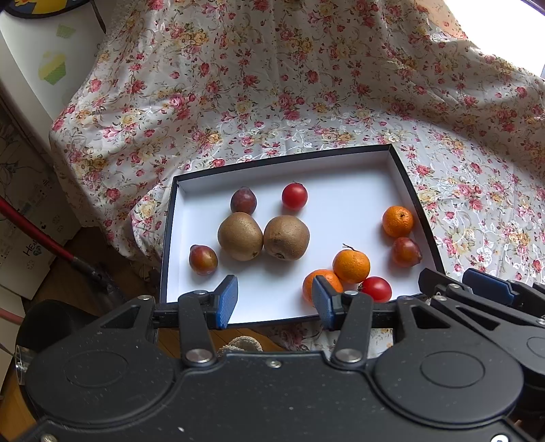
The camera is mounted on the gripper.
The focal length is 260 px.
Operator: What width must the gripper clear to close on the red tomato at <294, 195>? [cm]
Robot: 3.3 cm.
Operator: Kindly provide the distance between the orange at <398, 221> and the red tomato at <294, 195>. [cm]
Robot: 13.4 cm.
